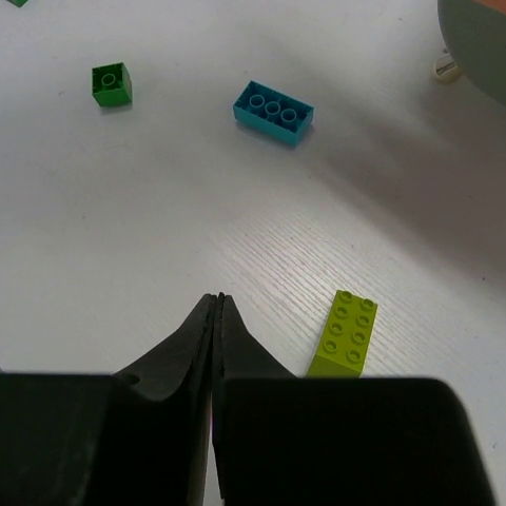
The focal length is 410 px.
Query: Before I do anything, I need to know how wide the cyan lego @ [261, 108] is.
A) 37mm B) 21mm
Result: A) 37mm
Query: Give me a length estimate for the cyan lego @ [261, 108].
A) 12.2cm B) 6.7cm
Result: B) 6.7cm
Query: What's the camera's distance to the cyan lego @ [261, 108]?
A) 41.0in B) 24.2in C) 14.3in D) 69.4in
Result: C) 14.3in
